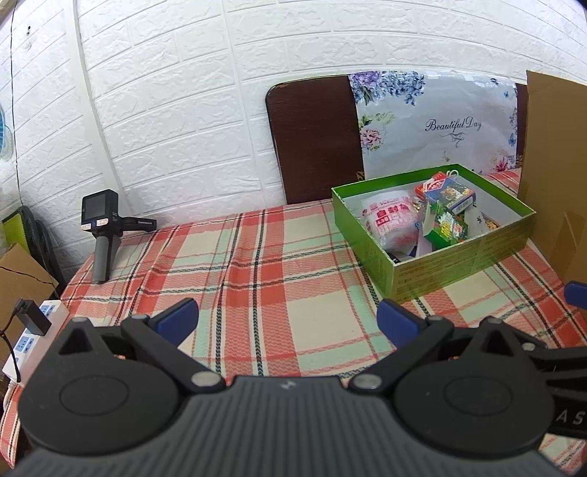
From the viewpoint of this photo, the floral bag @ (437, 125) is 49.0 centimeters away.
The distance from the camera to the blue carton @ (453, 195) is 33.5 centimeters.
For the dark board @ (316, 139) versus the spot at (418, 344), closer to the camera is the spot at (418, 344).
Seen from the camera, the green open box @ (459, 259) lies at a depth of 28.0 centimeters.
